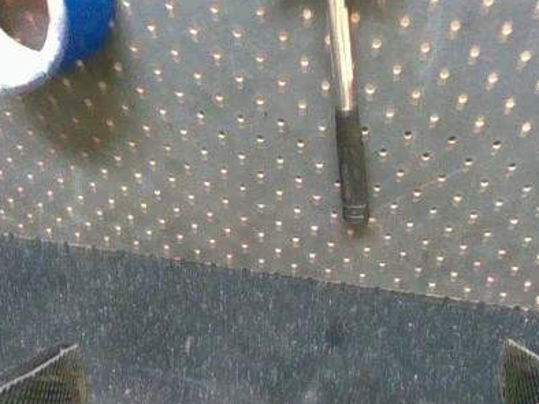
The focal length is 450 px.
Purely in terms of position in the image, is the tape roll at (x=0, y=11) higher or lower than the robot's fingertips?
Higher
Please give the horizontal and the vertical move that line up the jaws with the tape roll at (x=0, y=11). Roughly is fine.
Left: 18 centimetres, then up: 5 centimetres
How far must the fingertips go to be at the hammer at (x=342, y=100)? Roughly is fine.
18 centimetres
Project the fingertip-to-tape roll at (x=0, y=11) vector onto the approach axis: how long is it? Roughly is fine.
21 centimetres
